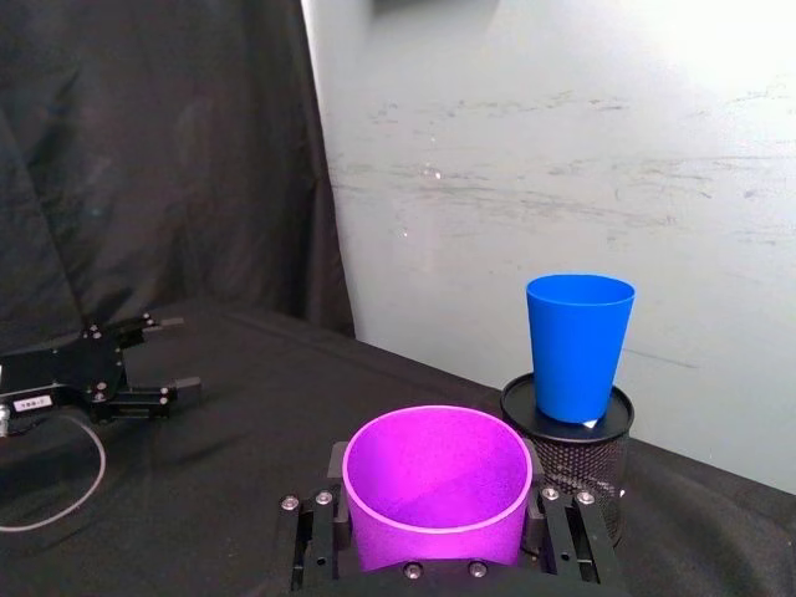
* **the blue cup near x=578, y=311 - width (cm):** 5.0
